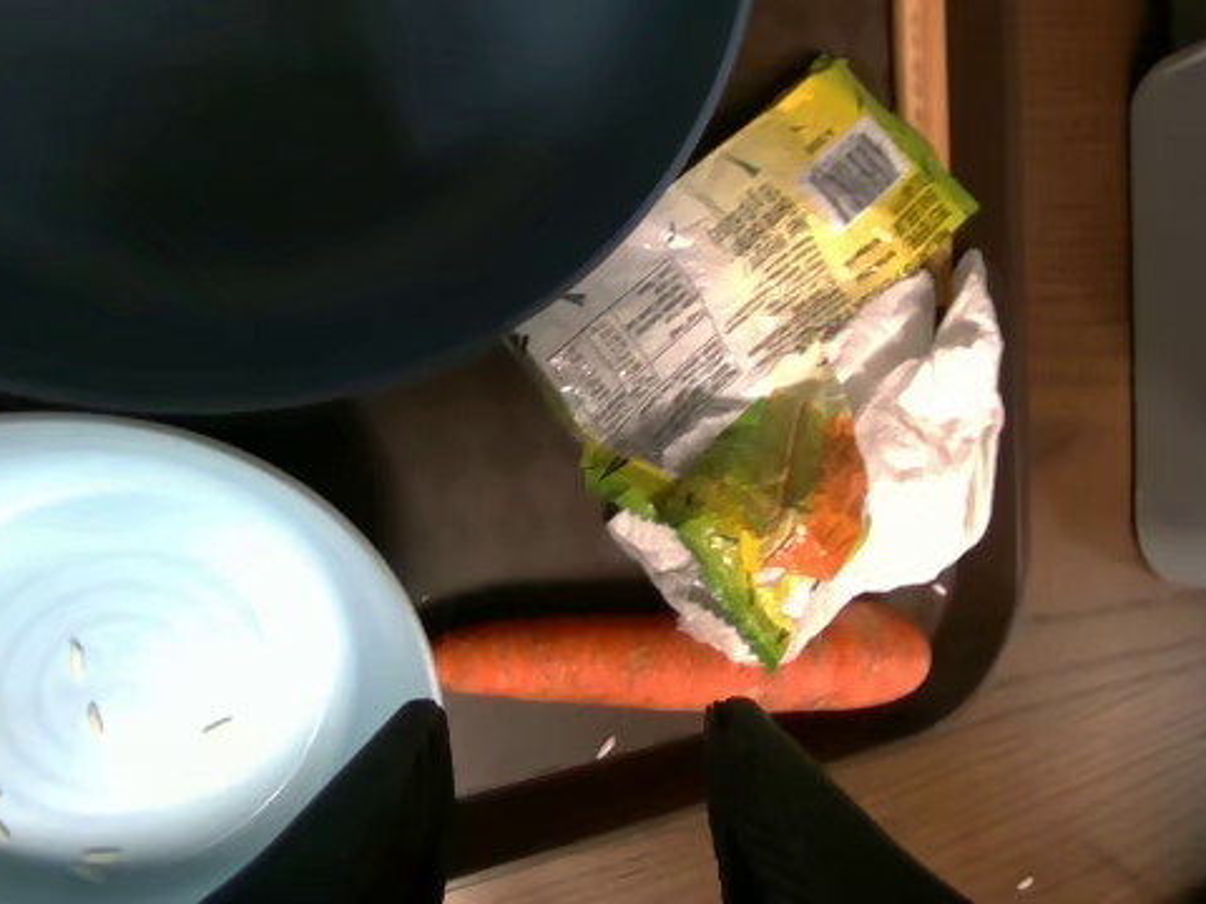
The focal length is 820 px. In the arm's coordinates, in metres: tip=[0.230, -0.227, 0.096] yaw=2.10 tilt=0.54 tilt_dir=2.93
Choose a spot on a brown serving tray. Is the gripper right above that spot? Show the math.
Brown serving tray: at (440, 460)
Where the gripper would land: (411, 567)
Offset right in the image ≈ 0.007 m
Offset up in the image ≈ 0.025 m
Image right, in the arm's axes = (cos(yaw), sin(yaw)) = (cos(2.10), sin(2.10)) = (-0.505, 0.863)
Image up, in the arm's axes = (-sin(yaw), cos(yaw)) = (-0.863, -0.505)
Move = offset right × image right + offset up × image up = 0.007 × (-0.505, 0.863) + 0.025 × (-0.863, -0.505) = (-0.025, -0.007) m
New position = tip + move = (0.230, -0.227) + (-0.025, -0.007) = (0.205, -0.234) m
Length of the move = √((-0.025)² + (-0.007)²) = 0.026 m
Lined up (within 0.02 m)? 0.026 ≥ 0.02, so no
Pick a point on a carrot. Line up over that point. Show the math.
Carrot: at (609, 661)
Where the gripper would land: (411, 567)
Offset right in the image ≈ 0.041 m
Offset up in the image ≈ -0.021 m
Image right, in the arm's axes = (cos(yaw), sin(yaw)) = (cos(2.10), sin(2.10)) = (-0.505, 0.863)
Image up, in the arm's axes = (-sin(yaw), cos(yaw)) = (-0.863, -0.505)
Move = offset right × image right + offset up × image up = 0.041 × (-0.505, 0.863) + (-0.021) × (-0.863, -0.505) = (-0.003, 0.046) m
New position = tip + move = (0.230, -0.227) + (-0.003, 0.046) = (0.227, -0.181) m
Length of the move = √((-0.003)² + 0.046²) = 0.046 m
Lined up before moving (within 0.02 m)? 0.046 ≥ 0.02, so no
